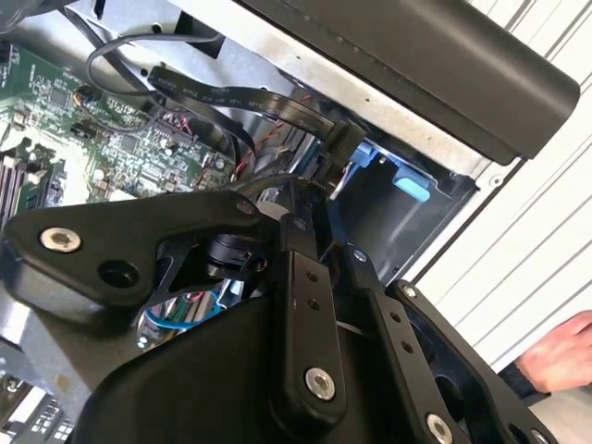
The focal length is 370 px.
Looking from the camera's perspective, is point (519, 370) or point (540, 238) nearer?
point (540, 238)

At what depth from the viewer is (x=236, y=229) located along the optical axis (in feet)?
0.342

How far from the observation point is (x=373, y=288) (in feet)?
0.364

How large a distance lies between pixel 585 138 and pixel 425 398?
0.320m

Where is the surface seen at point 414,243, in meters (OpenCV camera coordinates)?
(0.058, 0.011, 0.176)

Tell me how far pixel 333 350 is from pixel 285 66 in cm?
9.6

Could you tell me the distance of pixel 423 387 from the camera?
0.075 meters

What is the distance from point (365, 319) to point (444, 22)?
0.327 feet

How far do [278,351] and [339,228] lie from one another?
0.075 meters

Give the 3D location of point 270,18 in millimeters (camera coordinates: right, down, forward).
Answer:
(-8, -67, 120)

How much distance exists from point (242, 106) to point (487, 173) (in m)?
0.097

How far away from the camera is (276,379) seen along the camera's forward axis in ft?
0.217

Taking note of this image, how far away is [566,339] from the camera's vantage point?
0.525 metres

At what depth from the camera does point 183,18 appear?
0.182m

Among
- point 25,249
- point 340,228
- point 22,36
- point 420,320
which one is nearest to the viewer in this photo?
point 25,249

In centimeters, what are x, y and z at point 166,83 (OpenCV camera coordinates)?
(-5.3, -5.7, 15.2)

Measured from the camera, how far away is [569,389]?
57.9 centimetres

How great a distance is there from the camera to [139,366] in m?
0.061

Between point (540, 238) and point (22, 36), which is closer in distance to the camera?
point (22, 36)

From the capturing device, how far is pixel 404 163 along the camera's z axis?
0.157m

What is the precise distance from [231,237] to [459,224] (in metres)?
0.102

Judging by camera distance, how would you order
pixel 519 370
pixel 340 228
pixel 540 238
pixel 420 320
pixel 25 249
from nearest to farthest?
pixel 25 249 → pixel 420 320 → pixel 340 228 → pixel 540 238 → pixel 519 370

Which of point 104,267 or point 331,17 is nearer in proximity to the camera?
point 104,267
